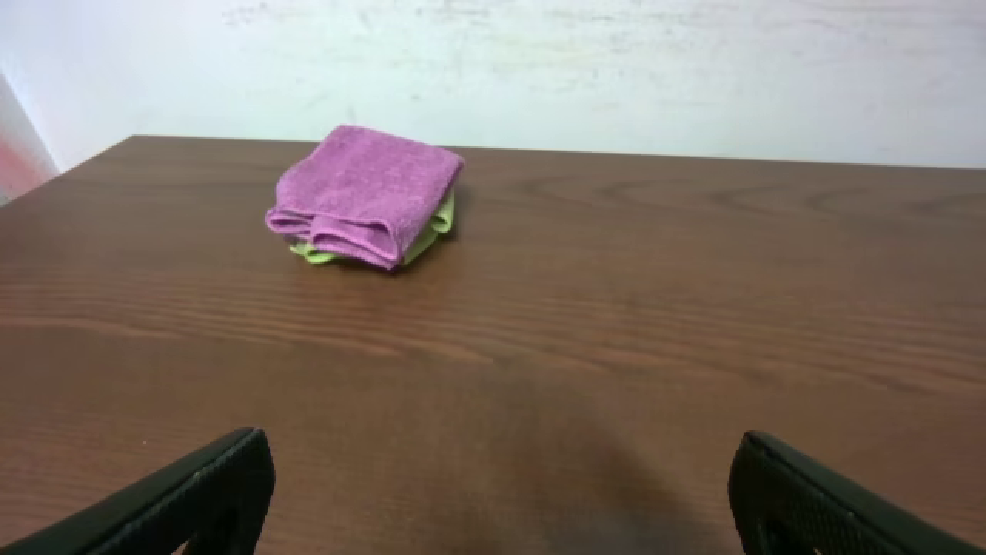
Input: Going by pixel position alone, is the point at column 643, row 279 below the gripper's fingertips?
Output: no
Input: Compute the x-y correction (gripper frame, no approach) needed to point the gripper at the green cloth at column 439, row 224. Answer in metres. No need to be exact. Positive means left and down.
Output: [0.05, 0.07]
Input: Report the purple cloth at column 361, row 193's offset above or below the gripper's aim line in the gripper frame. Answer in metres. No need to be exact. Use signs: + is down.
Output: 0.04
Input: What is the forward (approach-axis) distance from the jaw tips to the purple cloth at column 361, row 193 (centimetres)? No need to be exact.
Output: 32
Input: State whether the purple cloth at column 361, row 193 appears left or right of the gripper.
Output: left
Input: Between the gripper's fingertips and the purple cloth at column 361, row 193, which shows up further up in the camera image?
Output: the purple cloth at column 361, row 193
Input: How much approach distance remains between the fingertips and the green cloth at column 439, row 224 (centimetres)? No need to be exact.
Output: 32
